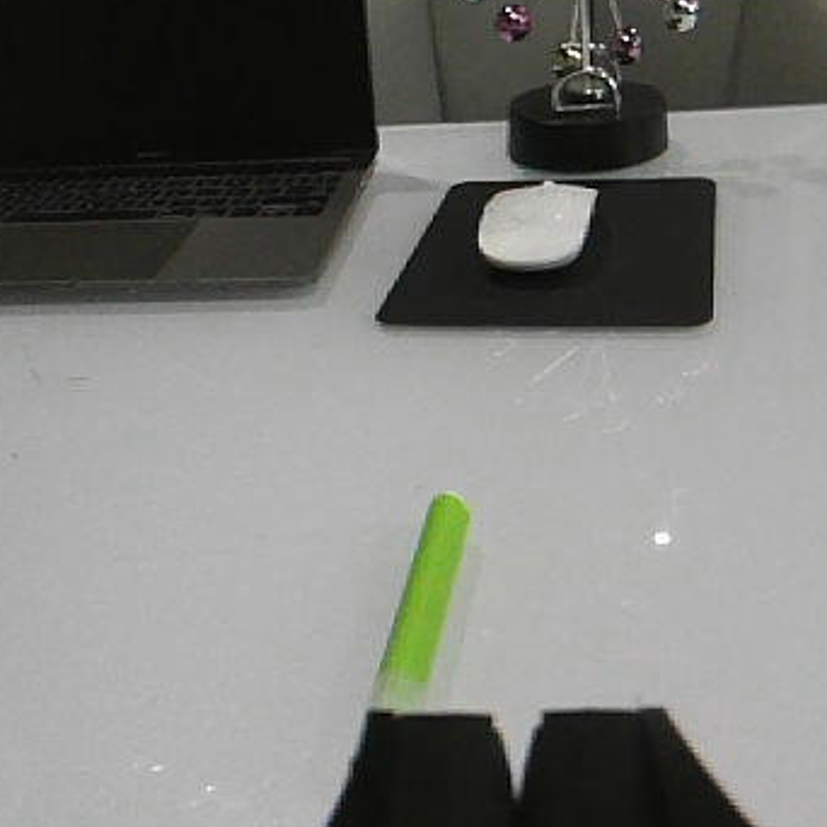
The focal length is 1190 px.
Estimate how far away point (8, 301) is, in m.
0.634
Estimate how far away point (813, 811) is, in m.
0.310
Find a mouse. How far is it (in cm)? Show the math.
Pixel: (535, 228)
Endpoints: (479, 226), (588, 226)
Span in pixels = 588 - 479 = 109 px
Actual span ≈ 5.7 cm
Distance = focal length × actual span / span in pixels = 1190 × 5.7 / 109 = 62.2 cm
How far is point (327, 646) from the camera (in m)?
0.379
